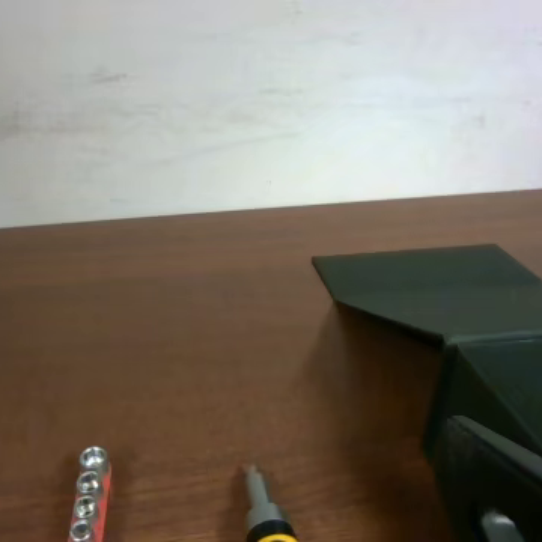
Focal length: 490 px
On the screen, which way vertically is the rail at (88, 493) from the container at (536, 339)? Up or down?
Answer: Down
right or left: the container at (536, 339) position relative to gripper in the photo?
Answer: Right
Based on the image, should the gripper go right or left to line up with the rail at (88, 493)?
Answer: Left
